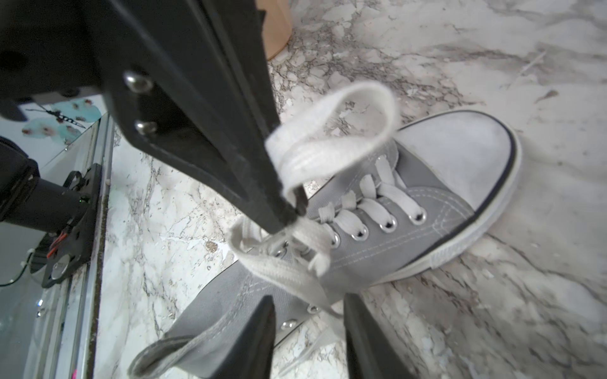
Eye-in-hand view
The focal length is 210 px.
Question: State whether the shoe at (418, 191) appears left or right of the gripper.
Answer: Right, that's it.

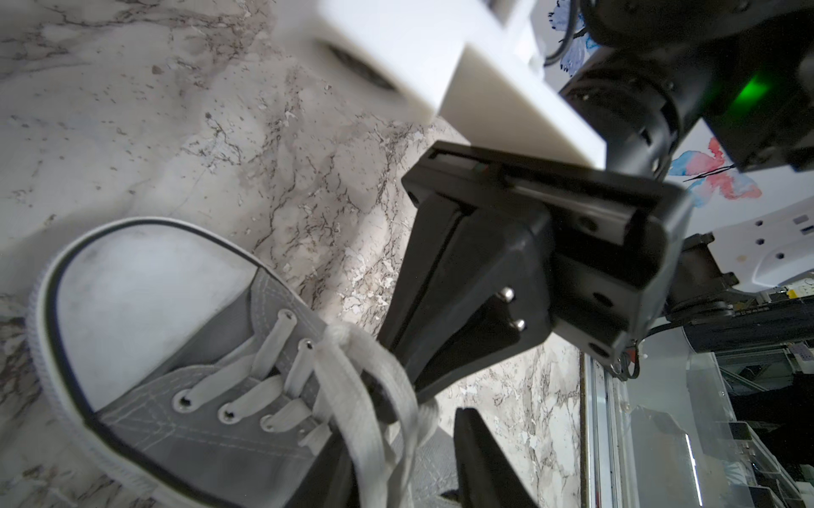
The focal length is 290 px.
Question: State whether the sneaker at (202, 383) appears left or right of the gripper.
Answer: Left, that's it.

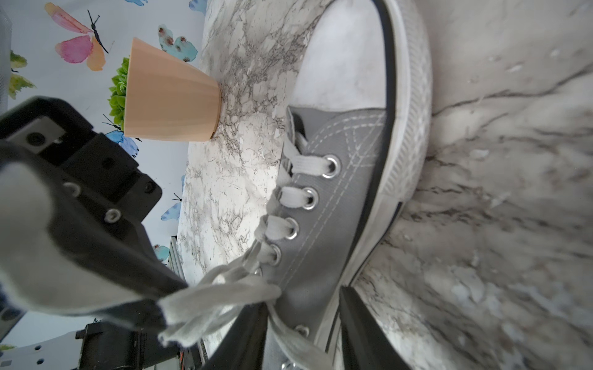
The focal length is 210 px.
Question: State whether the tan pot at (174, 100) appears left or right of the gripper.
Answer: Left, that's it.

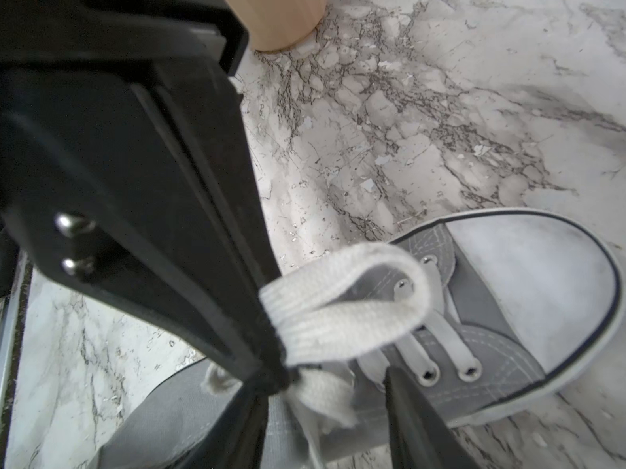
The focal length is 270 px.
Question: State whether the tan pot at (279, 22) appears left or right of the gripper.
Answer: Left, that's it.

